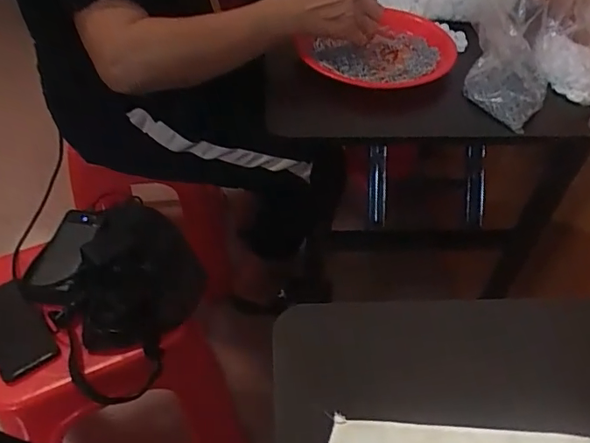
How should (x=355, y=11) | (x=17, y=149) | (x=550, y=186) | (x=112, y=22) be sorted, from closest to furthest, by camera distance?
(x=112, y=22) < (x=355, y=11) < (x=550, y=186) < (x=17, y=149)

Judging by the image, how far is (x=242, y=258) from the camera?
1343 mm

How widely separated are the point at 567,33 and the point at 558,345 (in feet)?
1.631

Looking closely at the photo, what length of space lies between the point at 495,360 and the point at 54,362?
606 mm

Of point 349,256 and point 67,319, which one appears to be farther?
point 349,256

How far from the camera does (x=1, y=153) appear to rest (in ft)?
3.223

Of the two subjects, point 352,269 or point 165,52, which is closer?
point 165,52

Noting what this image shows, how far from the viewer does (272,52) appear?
0.720 metres

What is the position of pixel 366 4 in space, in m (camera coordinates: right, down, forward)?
(0.104, -0.317, 0.745)

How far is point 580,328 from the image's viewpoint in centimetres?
47.8

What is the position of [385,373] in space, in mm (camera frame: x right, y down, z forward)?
(95, 159, 533)

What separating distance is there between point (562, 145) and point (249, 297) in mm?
835

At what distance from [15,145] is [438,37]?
0.803 m

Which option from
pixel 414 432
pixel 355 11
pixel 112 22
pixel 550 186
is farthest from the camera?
pixel 550 186

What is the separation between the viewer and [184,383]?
87.2cm

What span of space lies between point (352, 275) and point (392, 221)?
154mm

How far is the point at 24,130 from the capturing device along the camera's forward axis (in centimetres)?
98.1

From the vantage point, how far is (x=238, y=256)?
134.2 centimetres

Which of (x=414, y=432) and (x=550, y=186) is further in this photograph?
(x=550, y=186)

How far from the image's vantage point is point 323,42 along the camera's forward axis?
793 millimetres

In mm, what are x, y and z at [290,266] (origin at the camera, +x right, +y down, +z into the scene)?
(-12, 115, 1300)

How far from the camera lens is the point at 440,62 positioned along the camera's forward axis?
776 millimetres

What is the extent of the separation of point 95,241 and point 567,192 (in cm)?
73.8
